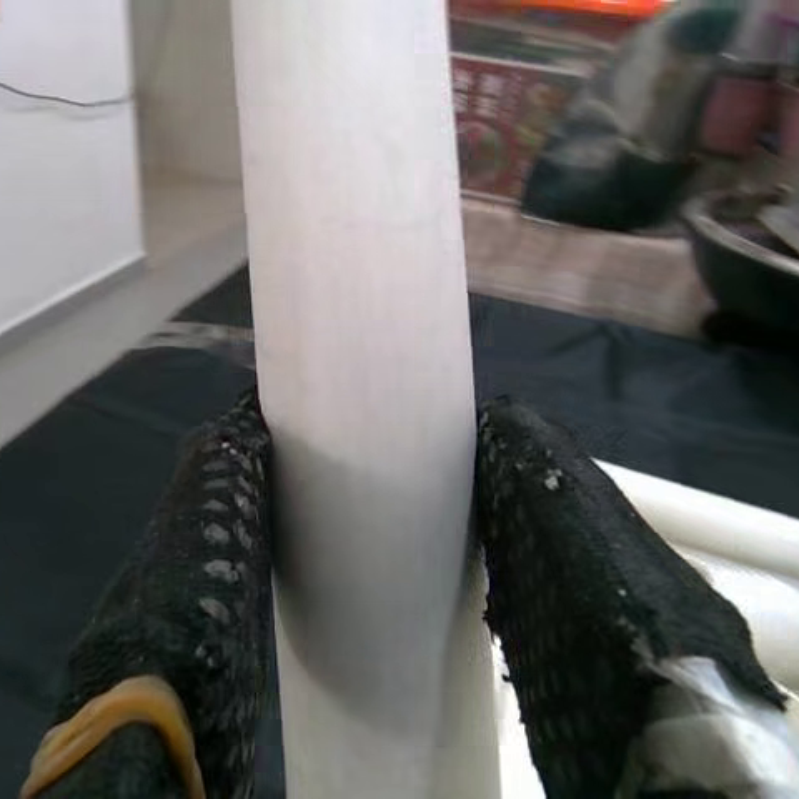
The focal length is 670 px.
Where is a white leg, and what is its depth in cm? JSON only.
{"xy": [357, 367], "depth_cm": 8.2}
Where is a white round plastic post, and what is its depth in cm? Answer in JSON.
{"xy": [357, 332], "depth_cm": 8.1}
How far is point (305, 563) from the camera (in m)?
0.087
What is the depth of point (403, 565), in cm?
8.4
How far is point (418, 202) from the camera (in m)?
0.082
